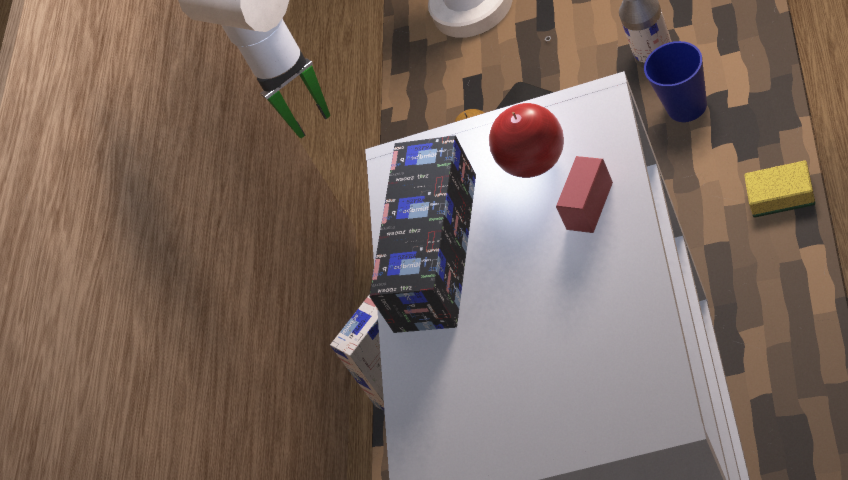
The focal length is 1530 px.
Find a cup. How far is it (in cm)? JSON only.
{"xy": [678, 79], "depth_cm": 225.4}
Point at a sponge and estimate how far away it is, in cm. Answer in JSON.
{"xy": [779, 189], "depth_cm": 207.4}
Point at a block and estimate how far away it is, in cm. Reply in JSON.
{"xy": [584, 194], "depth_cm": 156.8}
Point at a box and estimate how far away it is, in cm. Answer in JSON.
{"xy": [424, 235], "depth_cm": 157.1}
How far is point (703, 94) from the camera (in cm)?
221.2
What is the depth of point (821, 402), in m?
1.91
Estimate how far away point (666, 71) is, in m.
2.24
